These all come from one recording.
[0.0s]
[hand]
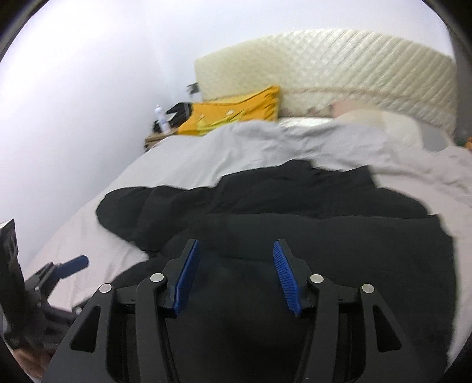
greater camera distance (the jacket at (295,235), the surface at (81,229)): surface at (81,229)
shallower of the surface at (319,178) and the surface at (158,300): surface at (158,300)
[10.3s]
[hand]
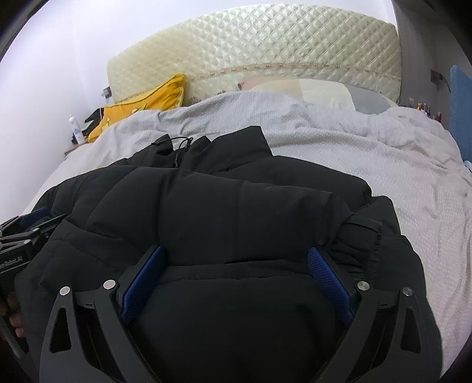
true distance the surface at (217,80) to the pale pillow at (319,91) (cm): 52.9
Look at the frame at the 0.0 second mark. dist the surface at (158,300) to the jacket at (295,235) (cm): 17.2
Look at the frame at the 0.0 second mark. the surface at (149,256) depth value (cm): 33.2
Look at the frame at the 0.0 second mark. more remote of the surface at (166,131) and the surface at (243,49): surface at (166,131)
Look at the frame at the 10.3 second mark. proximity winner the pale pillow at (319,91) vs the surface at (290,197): surface at (290,197)
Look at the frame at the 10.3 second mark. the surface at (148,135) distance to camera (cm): 39.3
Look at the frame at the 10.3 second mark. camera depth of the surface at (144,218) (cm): 11.8
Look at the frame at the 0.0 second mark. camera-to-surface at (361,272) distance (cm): 13.5
